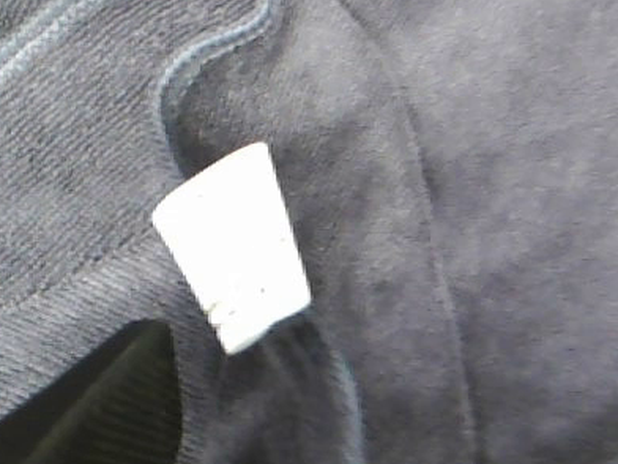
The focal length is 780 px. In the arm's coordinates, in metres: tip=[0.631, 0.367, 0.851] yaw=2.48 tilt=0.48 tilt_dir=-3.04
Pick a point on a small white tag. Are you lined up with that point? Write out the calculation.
Small white tag: pixel (224, 228)
Where the gripper would land: (321, 306)
Gap right in the picture ≈ -0.026 m
Gap up in the picture ≈ 0.022 m
Picture right, in the arm's axes = (cos(yaw), sin(yaw)) = (cos(2.48), sin(2.48)) = (-0.789, 0.614)
Picture up, in the arm's axes = (-sin(yaw), cos(yaw)) = (-0.614, -0.789)
Move = gap right × picture right + gap up × picture up = -0.026 × (-0.789, 0.614) + 0.022 × (-0.614, -0.789) = (0.007, -0.033) m
New position = tip + move = (0.631, 0.367) + (0.007, -0.033) = (0.638, 0.334) m
Distance to move = √(0.007² + (-0.033)²) = 0.034 m
Lined up (within 0.02 m)? 0.034 ≥ 0.02, so no
